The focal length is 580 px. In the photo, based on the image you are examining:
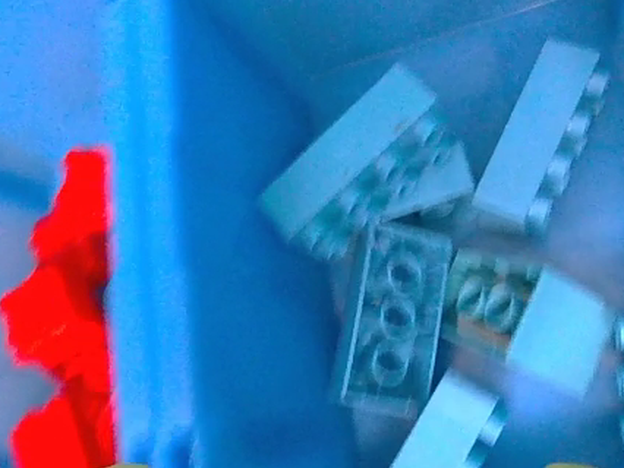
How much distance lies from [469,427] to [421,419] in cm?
1.6

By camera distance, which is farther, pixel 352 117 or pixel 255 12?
pixel 255 12

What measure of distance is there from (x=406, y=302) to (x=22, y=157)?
0.204m

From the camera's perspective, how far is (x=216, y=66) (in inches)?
7.25

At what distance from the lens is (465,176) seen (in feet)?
0.654

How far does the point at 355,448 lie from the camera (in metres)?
0.212

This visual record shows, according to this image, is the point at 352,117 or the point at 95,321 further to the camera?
the point at 95,321

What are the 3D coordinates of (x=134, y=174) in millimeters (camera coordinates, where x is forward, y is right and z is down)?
(155, -47, -15)

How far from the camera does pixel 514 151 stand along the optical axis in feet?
0.641

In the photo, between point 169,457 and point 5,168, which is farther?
point 5,168

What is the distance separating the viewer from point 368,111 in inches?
7.23

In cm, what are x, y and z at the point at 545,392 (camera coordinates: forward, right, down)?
(19.9, 8.4, 5.7)

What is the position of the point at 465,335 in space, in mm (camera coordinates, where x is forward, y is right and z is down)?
(198, 54, 36)

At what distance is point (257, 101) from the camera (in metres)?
0.206

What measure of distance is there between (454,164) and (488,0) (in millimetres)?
77

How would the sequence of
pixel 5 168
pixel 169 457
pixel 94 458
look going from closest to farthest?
pixel 169 457 → pixel 94 458 → pixel 5 168

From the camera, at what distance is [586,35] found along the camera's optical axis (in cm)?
22.5

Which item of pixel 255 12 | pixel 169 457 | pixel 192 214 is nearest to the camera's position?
pixel 169 457

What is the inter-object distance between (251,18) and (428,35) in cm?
7.9

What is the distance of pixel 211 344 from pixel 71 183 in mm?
131

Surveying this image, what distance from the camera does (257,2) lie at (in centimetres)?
21.0

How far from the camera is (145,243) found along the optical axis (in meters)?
0.148

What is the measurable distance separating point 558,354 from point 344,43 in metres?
0.152
